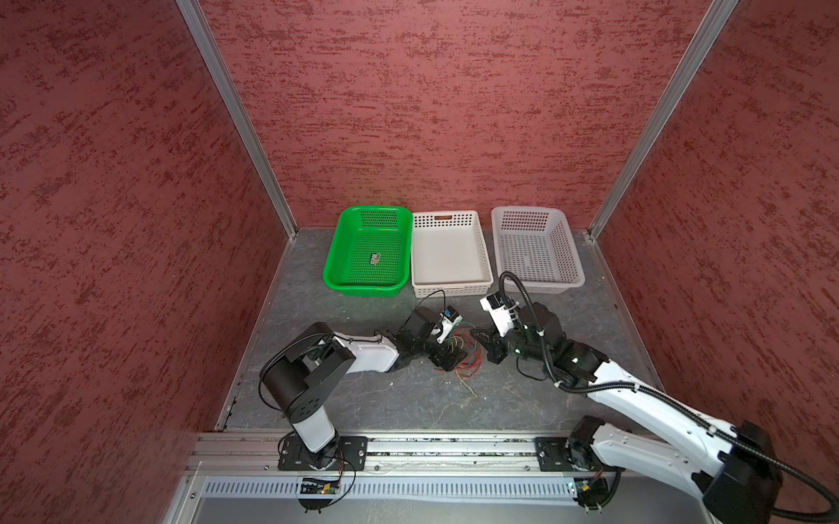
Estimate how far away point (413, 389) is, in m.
0.854
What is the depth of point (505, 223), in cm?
121.8
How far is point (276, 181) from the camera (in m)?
1.111
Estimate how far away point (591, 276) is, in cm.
111.7
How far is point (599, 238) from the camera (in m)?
1.283
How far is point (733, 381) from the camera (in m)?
0.702
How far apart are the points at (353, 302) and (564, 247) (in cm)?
74.4
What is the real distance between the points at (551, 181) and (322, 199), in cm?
83.3
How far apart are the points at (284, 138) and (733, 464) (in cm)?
120.4
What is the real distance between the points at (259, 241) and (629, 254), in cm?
125.0
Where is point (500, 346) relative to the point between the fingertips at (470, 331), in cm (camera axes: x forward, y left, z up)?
-8.9, -5.2, -1.3
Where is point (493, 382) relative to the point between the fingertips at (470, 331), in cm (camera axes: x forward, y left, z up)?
10.2, -7.6, -16.3
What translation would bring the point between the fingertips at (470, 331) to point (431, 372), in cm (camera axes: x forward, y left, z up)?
11.9, 9.4, -14.2
